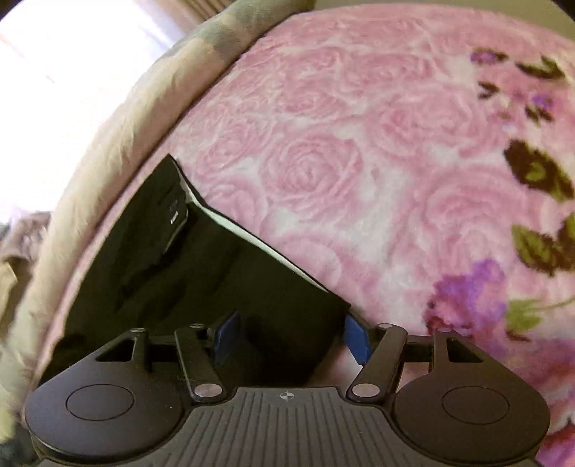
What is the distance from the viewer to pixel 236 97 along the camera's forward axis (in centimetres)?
41.1

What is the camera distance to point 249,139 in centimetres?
31.0

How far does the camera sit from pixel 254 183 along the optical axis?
0.264 m

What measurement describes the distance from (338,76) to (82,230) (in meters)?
0.659

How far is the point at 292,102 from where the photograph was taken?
0.300 meters

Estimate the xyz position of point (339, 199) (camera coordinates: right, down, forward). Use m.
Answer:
(0.045, -0.038, 0.199)

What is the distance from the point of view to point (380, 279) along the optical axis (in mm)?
156

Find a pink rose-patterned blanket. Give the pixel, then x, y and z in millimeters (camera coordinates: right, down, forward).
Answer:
(359,144), at (68, -91, 211)

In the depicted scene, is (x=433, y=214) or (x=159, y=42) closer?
(x=433, y=214)

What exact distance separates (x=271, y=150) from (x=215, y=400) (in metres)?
0.263

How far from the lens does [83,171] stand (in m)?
0.557

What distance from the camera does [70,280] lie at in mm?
547

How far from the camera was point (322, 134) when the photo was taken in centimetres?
24.2

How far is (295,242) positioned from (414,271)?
0.092m

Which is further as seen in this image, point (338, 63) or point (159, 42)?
point (159, 42)

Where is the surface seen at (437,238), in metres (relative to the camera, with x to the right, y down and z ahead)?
(0.097, -0.006, 0.145)

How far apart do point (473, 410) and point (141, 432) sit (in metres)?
0.072

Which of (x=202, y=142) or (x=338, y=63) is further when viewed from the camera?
(x=202, y=142)
